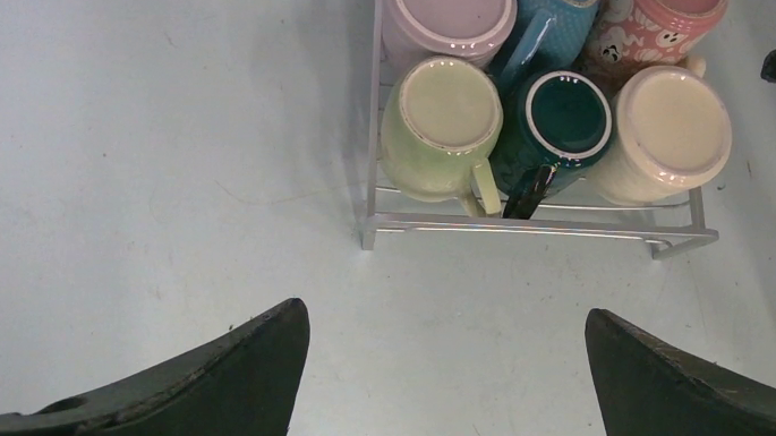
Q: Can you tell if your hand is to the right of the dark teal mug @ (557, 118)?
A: No
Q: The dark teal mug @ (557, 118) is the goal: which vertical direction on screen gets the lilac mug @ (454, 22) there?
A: down
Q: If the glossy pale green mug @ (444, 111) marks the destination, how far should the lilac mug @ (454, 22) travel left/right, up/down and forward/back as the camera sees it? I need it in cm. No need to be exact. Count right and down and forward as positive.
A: -1, +7, -2
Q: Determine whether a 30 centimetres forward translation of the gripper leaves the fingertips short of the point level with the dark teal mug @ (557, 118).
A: No
